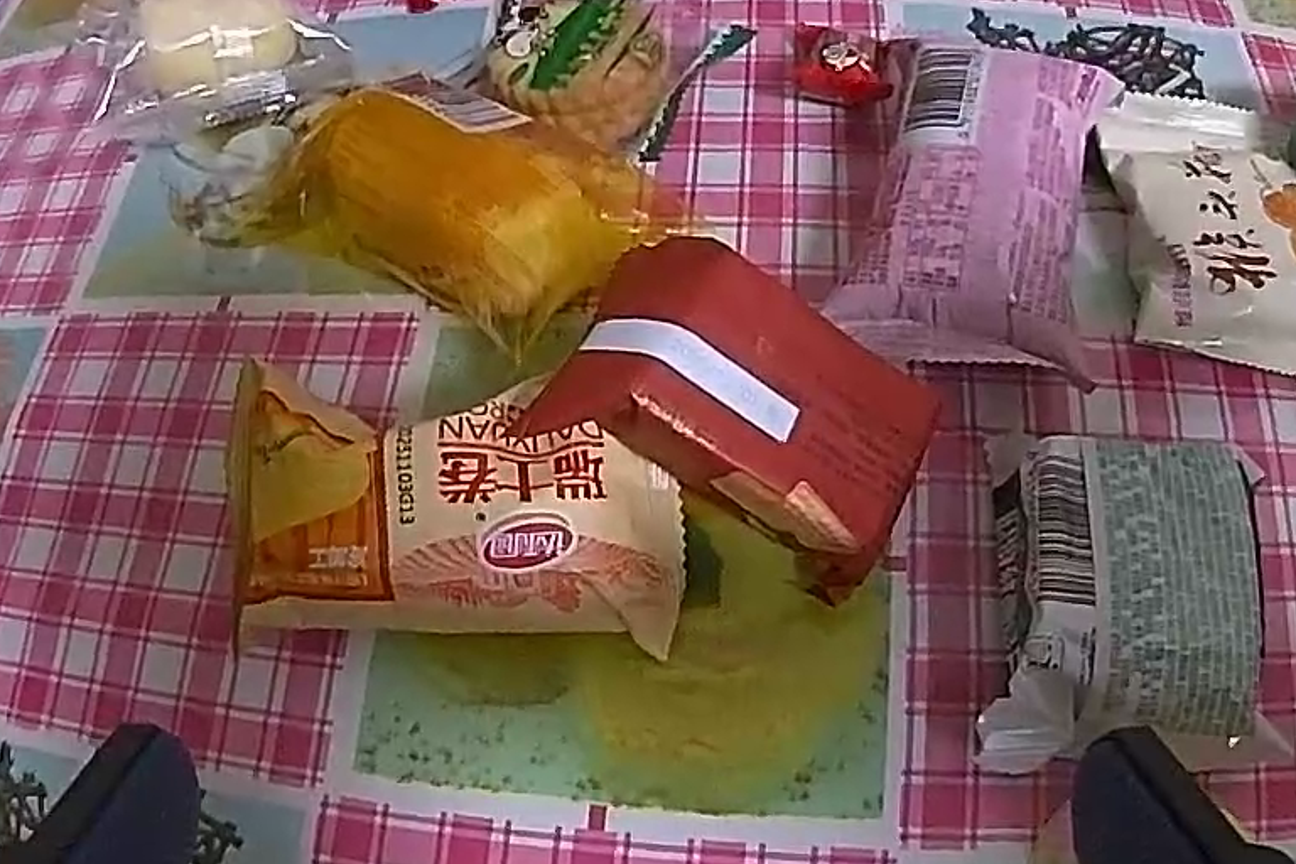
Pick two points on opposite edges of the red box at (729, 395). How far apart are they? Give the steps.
Physical size ≈ 7.1 cm
Edges: (594, 323), (907, 491)
Size in pixels = √((907 − 594)² + (491 − 323)²) = 355 px
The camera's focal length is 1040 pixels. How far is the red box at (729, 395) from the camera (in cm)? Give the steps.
Depth = focal length × physical size / size in pixels = 1040 × 7.1 / 355 = 20.8 cm
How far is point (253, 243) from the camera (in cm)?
28.4
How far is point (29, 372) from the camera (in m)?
0.274
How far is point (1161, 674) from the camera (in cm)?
17.1
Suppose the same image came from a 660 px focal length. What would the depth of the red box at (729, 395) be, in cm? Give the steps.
Depth = focal length × physical size / size in pixels = 660 × 7.1 / 355 = 13.2 cm
